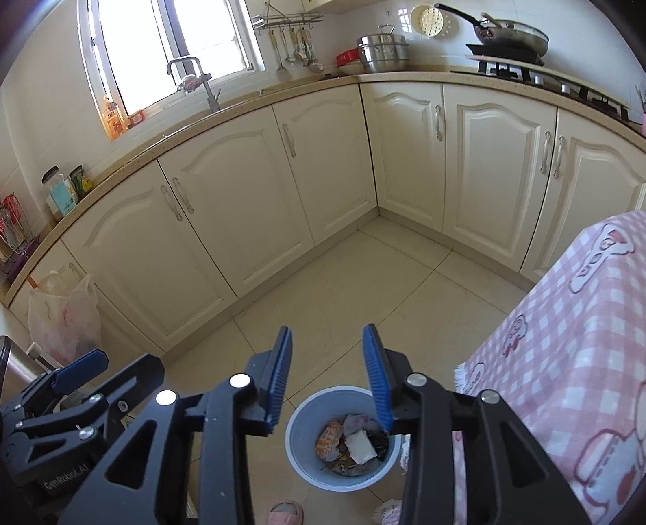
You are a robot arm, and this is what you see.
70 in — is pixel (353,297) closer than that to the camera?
Yes.

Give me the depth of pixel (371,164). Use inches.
~45.5 in.

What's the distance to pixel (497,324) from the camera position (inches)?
~29.3 in.

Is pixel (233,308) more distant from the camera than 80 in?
No.

